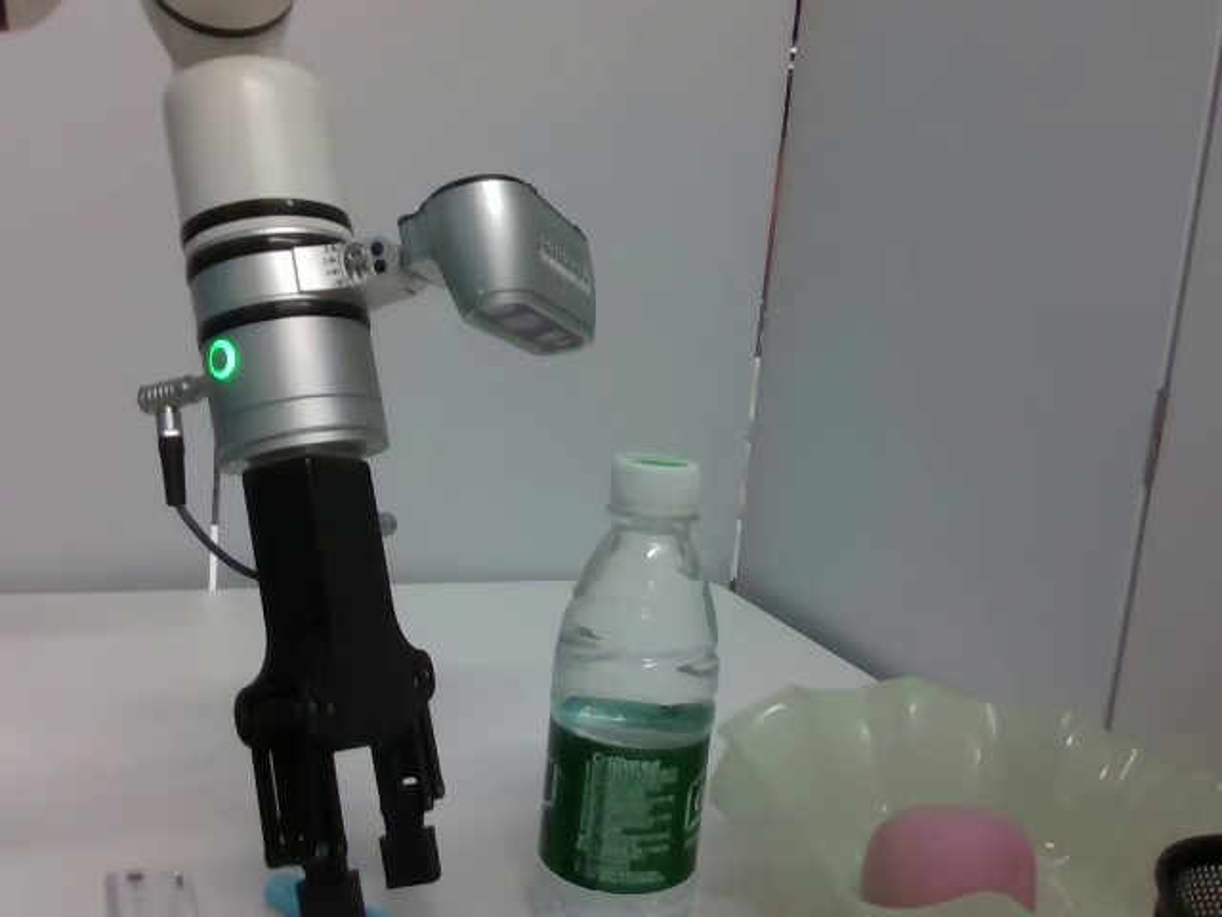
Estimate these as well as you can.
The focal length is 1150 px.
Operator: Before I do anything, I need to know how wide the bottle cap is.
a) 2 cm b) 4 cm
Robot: a
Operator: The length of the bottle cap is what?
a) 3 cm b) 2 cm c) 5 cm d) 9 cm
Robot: a
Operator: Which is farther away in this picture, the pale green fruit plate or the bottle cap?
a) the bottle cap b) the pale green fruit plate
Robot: b
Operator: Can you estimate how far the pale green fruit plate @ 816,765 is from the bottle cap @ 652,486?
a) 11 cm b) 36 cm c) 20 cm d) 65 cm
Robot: c
